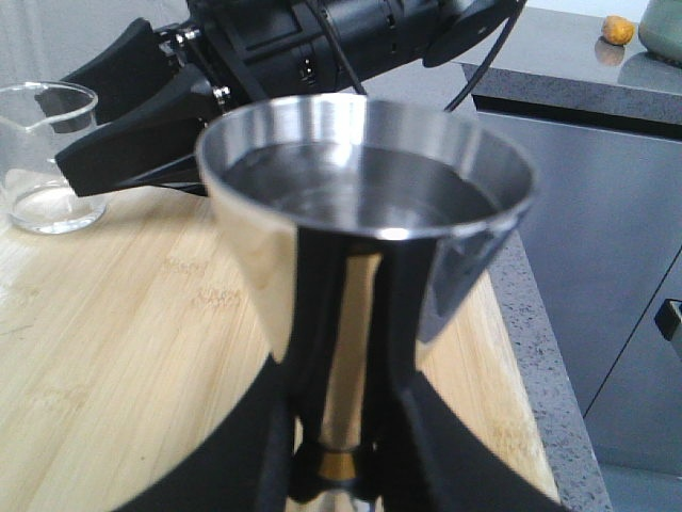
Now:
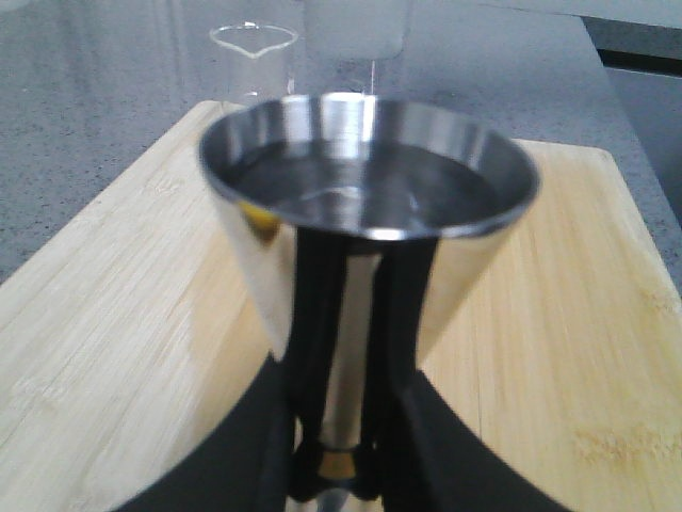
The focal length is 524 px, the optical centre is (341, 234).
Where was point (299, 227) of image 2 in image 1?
moved
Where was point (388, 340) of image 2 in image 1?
on the gripper
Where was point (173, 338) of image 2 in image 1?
out of view
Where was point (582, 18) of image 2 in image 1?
[462, 65]
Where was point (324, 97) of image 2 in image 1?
moved
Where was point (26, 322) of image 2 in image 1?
out of view
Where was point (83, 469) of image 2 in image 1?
out of view
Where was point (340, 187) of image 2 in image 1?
moved
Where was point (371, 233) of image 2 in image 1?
moved
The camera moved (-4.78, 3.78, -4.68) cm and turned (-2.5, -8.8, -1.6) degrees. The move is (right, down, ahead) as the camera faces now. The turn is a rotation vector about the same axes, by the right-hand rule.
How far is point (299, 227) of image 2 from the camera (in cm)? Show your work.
Match in image 1: it moved, so can't triangulate
Depth by eye ~ 6.0 cm
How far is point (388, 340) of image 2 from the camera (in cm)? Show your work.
Match in image 1: it moves with the camera, so can't triangulate
Depth by eye ~ 7.1 cm
